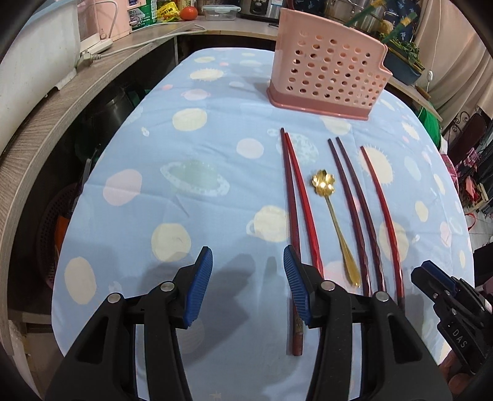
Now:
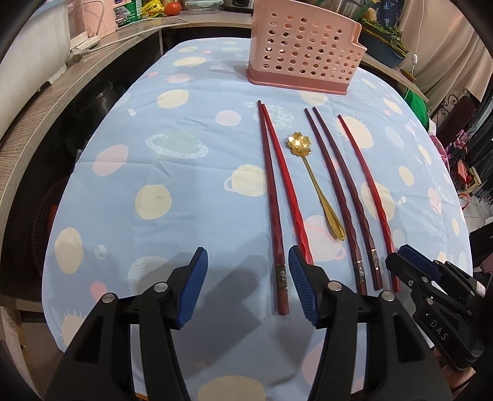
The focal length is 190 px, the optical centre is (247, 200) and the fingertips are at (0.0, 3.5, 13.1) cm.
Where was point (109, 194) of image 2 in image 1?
[122, 228]
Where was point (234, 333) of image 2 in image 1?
[249, 370]
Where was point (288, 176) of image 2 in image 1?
[311, 218]
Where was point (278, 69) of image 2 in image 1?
[302, 92]
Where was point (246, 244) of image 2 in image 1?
[265, 291]
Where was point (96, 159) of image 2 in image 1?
[107, 184]
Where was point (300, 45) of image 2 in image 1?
[327, 68]
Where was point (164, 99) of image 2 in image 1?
[180, 119]
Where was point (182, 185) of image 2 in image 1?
[201, 226]
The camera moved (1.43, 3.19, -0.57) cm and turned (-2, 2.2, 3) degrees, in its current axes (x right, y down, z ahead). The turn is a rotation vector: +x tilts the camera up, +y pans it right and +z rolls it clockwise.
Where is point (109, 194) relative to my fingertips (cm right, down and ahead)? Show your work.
Match in image 1: (122, 228)
Lens distortion: too large to triangulate
Depth ≈ 14.8 cm
Right of the camera ≈ -13.3 cm
Down from the camera ≈ -0.5 cm
From the fingertips = (right, down, depth) - fingertips = (-13.3, -0.5, 14.8) - (0.0, 3.5, 13.1) = (-13.3, -4.0, 1.7) cm
Is that point where the fingertips would close? no
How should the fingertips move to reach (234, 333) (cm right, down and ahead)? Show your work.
Match in image 1: (249, 370)
Lens distortion: too large to triangulate
Depth ≈ 11.2 cm
Right of the camera ≈ -0.9 cm
Down from the camera ≈ 9.6 cm
From the fingertips = (right, down, depth) - fingertips = (-0.9, 9.6, 11.2) - (0.0, 3.5, 13.1) = (-0.9, 6.1, -1.9) cm
Is that point where the fingertips would close? no
